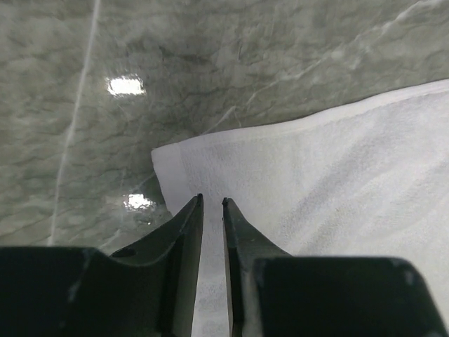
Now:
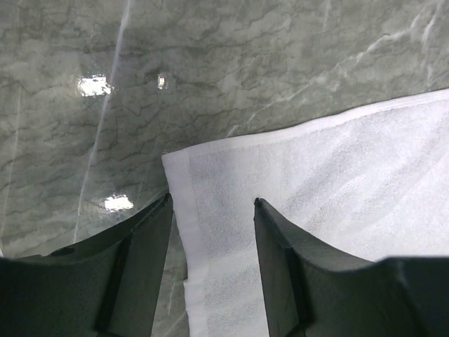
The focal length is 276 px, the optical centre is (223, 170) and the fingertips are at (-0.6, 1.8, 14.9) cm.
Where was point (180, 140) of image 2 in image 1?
[168, 121]
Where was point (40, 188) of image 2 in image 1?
[15, 169]
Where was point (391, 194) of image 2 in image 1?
[425, 197]
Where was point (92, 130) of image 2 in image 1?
[68, 107]
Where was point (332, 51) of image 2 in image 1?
[352, 20]
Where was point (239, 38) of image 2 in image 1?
[236, 4]
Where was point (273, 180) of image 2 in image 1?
[281, 179]
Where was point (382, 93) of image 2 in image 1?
[415, 72]
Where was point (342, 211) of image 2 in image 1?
[363, 214]
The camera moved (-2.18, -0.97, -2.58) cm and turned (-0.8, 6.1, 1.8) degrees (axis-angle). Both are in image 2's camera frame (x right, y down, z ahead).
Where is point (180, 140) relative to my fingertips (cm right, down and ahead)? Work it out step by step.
In image 1: (168, 121)
Lens distortion: small
Corrected for the turn = (168, 121) rotated by (0.8, -6.1, -1.8) degrees = (135, 118)
Disparity in x = 135 − 180 = -45 px
Pixels from centre = 135 − 223 = -88 px
Depth = (focal length × move right − pixels from centre × move ahead) / disparity = (276 × (-2.18) − (-88) × (-2.58)) / (-45) = (-601.68 − 227.04) / (-45) = -828.72 / (-45) = 18.4 cm
Right of the camera = (x − centre x) × depth / focal length = (180 − 223) × 18.4 / 276 = -2.9 cm
Down from the camera = (y − centre y) × depth / focal length = (140 − 170) × 18.4 / 276 = -2.0 cm
From the fingertips = (right, down, depth) − fingertips = (-2.9, -2.0, 18.4) − (-0.6, 1.8, 14.9) = (-2.3, -3.8, 3.5) cm
Would closing now pinch that exact spot? no
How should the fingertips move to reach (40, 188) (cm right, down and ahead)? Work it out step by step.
In image 1: (15, 169)
Lens distortion: small
Corrected for the turn = (15, 169) rotated by (0.8, -6.1, -1.8) degrees = (-35, 173)
Disparity in x = -35 − 40 = -75 px
Pixels from centre = -35 − 223 = -258 px
Depth = (focal length × move right − pixels from centre × move ahead) / disparity = (276 × (-2.18) − (-258) × (-2.58)) / (-75) = (-601.68 − 665.64) / (-75) = -1267.32 / (-75) = 16.9 cm
Right of the camera ≈ -11.4 cm
Down from the camera ≈ 1.1 cm
From the fingertips = (right, down, depth) − fingertips = (-11.4, 1.1, 16.9) − (-0.6, 1.8, 14.9) = (-10.8, -0.7, 2.0) cm
Would closing now pinch that exact spot? no
